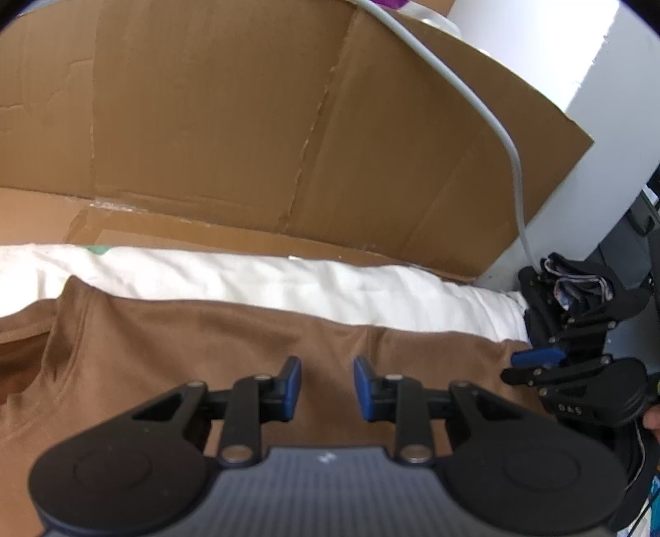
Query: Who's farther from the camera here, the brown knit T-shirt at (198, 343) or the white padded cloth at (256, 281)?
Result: the white padded cloth
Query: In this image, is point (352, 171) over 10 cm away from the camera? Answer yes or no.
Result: yes
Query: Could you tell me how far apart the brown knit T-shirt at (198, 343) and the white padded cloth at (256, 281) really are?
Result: approx. 6.2 cm
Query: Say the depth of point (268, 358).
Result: approx. 16.8 cm
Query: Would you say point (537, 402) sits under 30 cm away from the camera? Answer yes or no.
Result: yes
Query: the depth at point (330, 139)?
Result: approx. 20.6 cm
